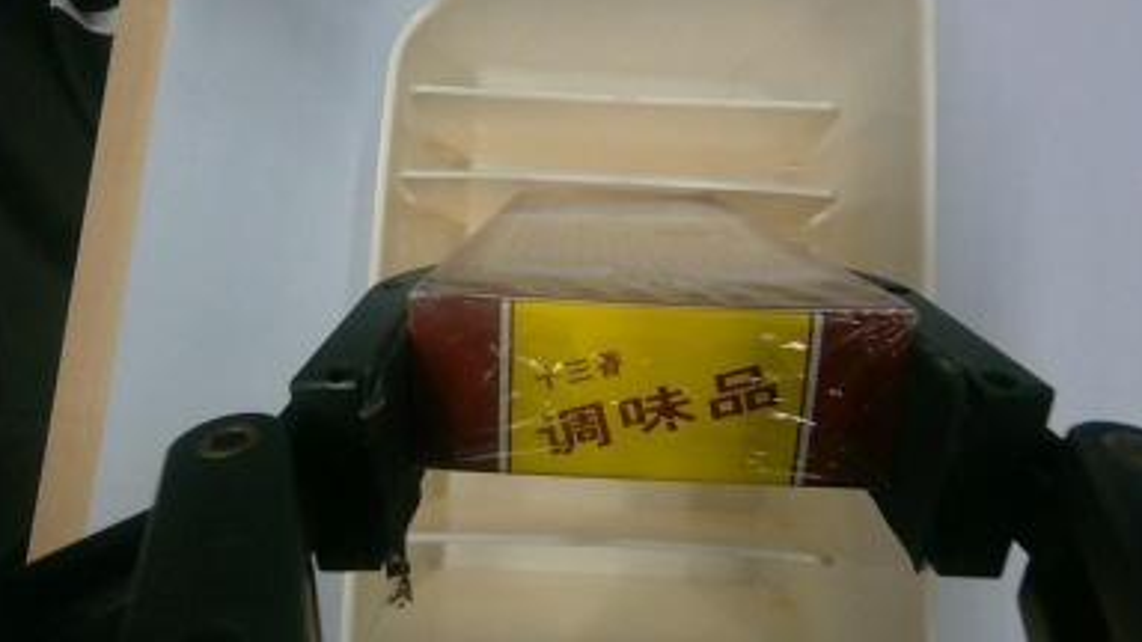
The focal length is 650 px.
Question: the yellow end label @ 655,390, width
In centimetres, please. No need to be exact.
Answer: 2 cm

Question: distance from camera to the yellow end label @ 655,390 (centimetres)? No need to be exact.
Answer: 7 cm

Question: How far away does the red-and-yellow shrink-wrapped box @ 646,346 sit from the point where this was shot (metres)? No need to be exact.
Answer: 0.07 m

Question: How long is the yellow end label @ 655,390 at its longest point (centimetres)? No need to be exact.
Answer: 3 cm

